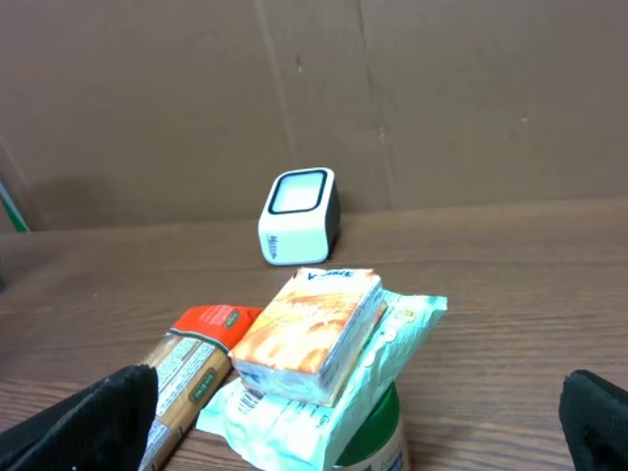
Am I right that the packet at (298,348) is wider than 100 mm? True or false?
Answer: False
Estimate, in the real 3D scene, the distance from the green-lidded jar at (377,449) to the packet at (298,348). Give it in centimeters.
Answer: 7.1 cm
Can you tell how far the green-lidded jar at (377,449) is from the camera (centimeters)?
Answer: 21.5 cm
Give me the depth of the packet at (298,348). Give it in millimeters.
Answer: 194 mm
